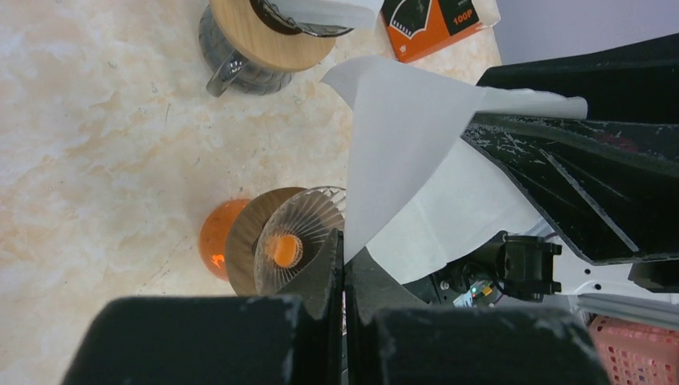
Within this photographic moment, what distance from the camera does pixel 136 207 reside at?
0.327 m

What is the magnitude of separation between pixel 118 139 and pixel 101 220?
0.075 m

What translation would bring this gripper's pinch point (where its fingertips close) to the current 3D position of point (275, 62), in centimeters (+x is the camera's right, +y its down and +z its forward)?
(-6.0, -13.0, 14.5)

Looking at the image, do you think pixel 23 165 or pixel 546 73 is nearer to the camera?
pixel 546 73

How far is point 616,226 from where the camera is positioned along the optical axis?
11.9cm

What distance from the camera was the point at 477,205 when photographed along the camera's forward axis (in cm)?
16.2

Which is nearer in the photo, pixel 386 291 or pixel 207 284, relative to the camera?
pixel 386 291

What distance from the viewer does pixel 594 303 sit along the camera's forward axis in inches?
29.83

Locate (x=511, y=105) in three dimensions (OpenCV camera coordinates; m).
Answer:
(0.061, -0.032, 0.127)

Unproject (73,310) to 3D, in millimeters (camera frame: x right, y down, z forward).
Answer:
(-237, 102, 298)

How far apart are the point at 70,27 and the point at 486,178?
37.1cm

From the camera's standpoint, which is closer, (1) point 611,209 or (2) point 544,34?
(1) point 611,209

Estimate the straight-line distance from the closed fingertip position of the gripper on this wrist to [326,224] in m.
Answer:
0.118

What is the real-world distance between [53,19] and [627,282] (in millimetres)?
628

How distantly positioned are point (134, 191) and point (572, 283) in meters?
0.498

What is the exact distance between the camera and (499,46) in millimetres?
659

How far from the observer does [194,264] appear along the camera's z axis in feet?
1.158

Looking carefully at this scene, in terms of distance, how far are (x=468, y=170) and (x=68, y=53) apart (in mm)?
355

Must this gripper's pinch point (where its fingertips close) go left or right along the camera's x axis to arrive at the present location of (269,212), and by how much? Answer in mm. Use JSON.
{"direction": "left", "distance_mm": 54}

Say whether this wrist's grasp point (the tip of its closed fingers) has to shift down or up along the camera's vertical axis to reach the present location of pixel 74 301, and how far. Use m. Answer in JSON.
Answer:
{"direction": "down", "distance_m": 0.076}

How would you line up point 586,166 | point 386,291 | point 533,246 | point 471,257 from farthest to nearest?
point 471,257 → point 533,246 → point 586,166 → point 386,291

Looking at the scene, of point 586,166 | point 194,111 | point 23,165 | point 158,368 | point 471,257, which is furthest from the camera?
point 471,257

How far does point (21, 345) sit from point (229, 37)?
30.2 cm

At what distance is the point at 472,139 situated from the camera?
0.466 ft

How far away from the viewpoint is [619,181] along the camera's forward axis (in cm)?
11.4

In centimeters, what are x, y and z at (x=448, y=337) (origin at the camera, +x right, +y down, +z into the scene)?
(1.0, 1.3, 3.2)

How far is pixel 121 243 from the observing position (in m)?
0.319
